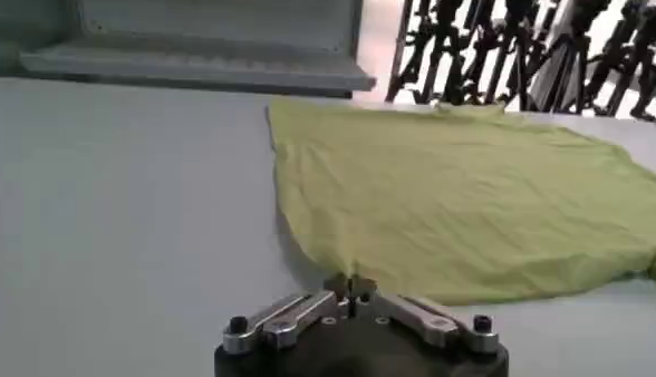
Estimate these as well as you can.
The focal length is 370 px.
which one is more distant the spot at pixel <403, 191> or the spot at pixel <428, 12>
Probably the spot at pixel <428, 12>.
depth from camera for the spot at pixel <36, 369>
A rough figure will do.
The camera is 17 centimeters from the spot at pixel <36, 369>.
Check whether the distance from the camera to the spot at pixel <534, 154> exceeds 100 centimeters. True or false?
false
